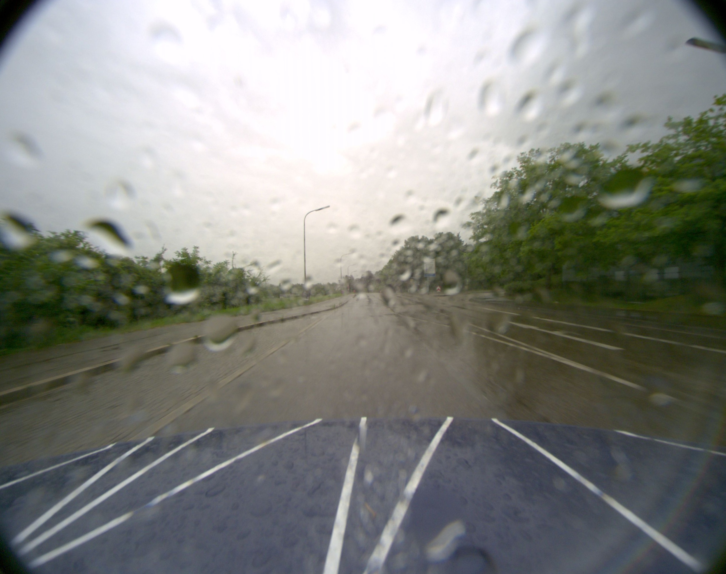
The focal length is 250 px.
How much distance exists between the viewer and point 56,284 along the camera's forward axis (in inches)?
301

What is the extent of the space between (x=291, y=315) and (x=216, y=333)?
5817 millimetres

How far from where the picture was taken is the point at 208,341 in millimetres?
8634

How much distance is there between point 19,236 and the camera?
22.5 feet

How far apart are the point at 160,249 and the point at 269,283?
8.63 m

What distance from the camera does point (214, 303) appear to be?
59.7ft

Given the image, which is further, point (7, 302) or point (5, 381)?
point (7, 302)

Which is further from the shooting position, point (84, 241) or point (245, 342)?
point (84, 241)

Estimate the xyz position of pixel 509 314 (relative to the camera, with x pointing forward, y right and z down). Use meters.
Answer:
(12.48, 7.11, 1.18)

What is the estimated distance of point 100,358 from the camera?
634cm

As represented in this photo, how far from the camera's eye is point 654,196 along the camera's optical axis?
1097 centimetres

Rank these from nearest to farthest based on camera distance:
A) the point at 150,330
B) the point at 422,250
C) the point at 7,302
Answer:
the point at 7,302
the point at 150,330
the point at 422,250

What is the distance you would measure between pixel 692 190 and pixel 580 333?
38.2 ft

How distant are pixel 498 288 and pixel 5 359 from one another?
55.5 meters

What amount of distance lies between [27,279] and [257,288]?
1503 centimetres

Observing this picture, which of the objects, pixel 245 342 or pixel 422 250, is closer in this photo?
pixel 245 342

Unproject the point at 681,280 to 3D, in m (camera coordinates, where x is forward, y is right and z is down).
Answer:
(18.29, 22.77, -0.67)

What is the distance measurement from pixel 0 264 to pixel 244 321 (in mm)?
7377

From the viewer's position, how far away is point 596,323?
8.96 m

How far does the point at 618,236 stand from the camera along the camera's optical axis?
1157cm

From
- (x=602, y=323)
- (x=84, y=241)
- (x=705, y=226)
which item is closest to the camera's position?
(x=602, y=323)

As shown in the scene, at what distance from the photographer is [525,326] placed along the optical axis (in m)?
8.90

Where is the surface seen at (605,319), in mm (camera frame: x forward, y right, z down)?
(10008, 9454, 1165)
